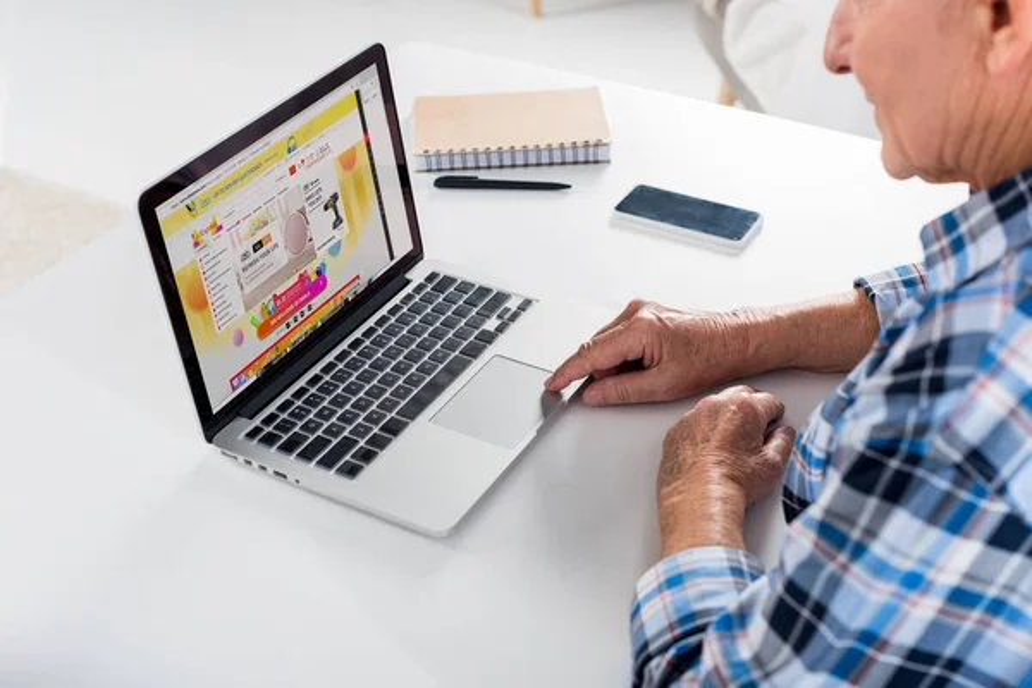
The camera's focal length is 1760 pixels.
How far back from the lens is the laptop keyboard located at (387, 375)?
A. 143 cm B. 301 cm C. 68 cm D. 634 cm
A.
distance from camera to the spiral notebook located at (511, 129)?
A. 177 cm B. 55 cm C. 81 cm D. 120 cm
A.
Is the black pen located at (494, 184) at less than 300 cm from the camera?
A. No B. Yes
B.
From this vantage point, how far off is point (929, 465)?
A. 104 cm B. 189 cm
A.
